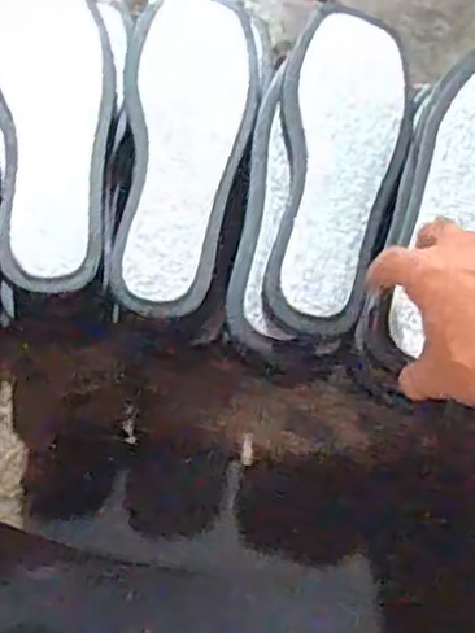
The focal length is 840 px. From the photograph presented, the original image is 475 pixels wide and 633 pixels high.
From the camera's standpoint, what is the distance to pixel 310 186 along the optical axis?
1.855 feet

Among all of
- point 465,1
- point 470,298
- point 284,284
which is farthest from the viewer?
point 465,1

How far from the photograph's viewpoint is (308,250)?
0.547m

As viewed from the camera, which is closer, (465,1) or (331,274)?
(331,274)

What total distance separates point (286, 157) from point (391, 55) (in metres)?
0.112

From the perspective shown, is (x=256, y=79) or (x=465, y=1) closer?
(x=256, y=79)

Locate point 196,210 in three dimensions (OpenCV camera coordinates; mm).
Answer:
(-27, -69, 560)

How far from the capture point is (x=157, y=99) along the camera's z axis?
0.592 metres

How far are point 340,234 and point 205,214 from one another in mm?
89

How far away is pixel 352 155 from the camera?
0.579 meters

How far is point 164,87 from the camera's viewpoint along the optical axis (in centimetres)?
59.5

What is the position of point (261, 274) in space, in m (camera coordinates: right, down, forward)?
(0.016, -0.027, 0.550)

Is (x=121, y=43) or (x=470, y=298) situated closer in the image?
(x=470, y=298)

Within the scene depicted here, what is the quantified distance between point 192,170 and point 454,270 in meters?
0.221

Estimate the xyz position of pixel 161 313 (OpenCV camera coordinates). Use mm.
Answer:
(-48, -2, 535)

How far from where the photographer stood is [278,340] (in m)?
0.540

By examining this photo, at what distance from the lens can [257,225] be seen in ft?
1.861

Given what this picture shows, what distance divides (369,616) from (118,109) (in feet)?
1.270

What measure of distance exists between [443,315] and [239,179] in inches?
8.28

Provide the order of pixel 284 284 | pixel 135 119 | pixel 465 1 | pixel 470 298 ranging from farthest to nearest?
pixel 465 1 → pixel 135 119 → pixel 284 284 → pixel 470 298

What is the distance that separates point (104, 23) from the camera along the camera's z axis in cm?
61.7

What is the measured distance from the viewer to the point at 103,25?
0.618 m

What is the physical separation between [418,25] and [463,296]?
0.489 m
